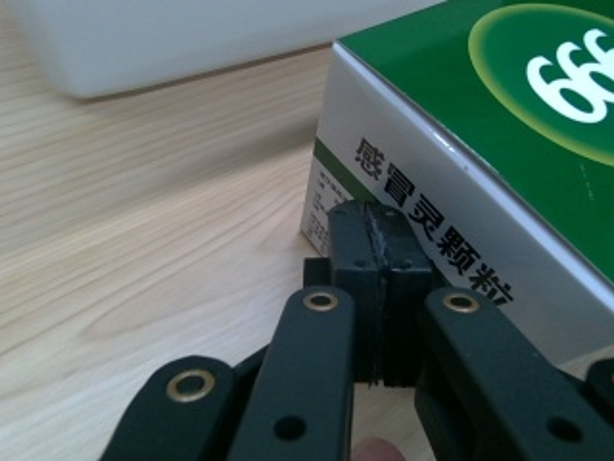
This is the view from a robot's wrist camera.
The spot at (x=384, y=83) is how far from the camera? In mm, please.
~79 mm
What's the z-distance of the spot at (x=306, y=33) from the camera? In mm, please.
~189 mm
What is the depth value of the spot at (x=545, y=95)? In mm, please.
~79 mm
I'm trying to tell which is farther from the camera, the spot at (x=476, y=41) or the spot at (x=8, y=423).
The spot at (x=8, y=423)
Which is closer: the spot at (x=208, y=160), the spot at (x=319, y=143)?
The spot at (x=319, y=143)
